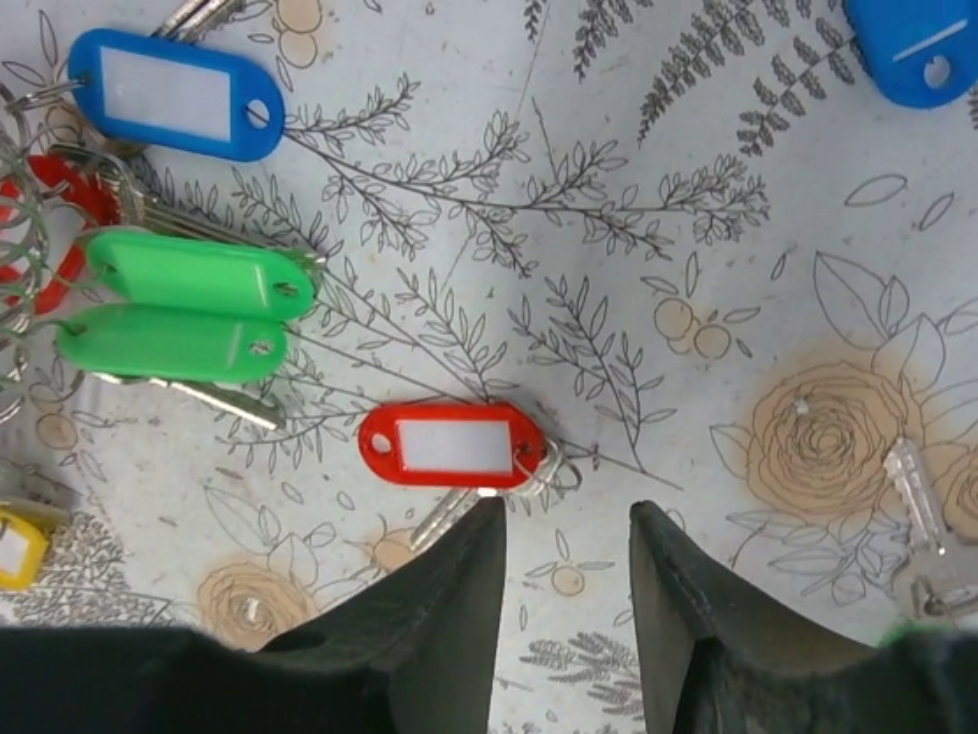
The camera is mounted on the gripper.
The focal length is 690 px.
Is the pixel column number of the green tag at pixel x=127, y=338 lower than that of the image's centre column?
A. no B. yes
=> B
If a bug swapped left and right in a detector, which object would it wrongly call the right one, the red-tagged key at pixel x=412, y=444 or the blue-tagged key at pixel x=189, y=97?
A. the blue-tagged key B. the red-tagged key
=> A
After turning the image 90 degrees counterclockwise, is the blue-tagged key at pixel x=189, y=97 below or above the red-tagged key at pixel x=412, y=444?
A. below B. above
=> A
